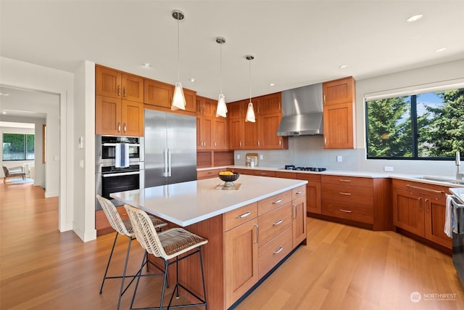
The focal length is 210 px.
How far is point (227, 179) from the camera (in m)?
2.19
